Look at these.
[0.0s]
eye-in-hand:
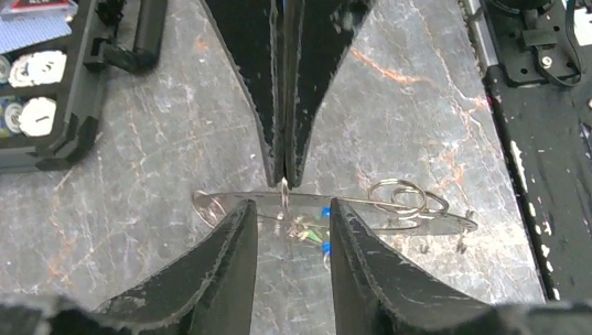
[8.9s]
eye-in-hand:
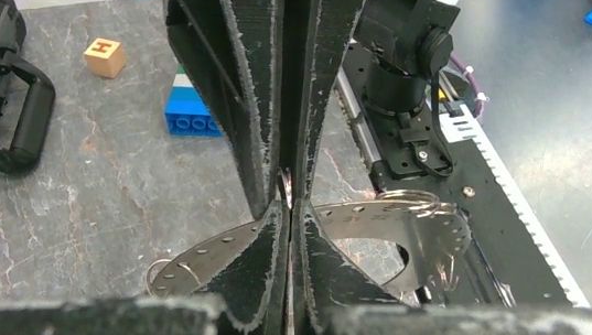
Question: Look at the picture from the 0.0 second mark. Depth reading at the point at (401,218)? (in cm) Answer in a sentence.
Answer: The camera is separated from the point at (401,218) by 39.5 cm.

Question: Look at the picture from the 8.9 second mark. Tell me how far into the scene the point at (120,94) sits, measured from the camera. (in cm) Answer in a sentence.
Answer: The camera is separated from the point at (120,94) by 52.2 cm.

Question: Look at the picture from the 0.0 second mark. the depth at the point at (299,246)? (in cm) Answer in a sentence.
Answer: Measured from the camera, the point at (299,246) is 40.2 cm away.

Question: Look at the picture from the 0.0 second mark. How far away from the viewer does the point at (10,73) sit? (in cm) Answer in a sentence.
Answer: In camera coordinates, the point at (10,73) has a depth of 45.4 cm.

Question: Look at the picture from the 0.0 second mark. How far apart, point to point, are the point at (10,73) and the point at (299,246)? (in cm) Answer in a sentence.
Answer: A straight line from the point at (10,73) to the point at (299,246) would be 32.3 cm long.

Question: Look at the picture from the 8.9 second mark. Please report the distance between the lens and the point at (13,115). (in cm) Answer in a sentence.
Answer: The range from the camera to the point at (13,115) is 49.2 cm.

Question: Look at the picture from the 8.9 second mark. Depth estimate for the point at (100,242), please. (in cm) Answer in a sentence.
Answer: Looking through the camera, the point at (100,242) is about 41.2 cm away.

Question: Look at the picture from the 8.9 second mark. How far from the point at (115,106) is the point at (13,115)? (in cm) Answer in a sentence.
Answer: The point at (13,115) and the point at (115,106) are 10.1 cm apart.

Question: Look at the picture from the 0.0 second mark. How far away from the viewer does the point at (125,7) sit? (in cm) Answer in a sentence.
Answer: Relative to the camera, the point at (125,7) sits at a depth of 52.3 cm.

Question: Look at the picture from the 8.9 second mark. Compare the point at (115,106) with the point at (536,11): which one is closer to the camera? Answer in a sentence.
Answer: The point at (115,106) and the point at (536,11) differ in depth, and the closer of them is the point at (115,106).

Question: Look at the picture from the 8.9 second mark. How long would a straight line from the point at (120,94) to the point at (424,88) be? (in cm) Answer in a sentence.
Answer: The distance of the point at (120,94) from the point at (424,88) is about 32.6 cm.

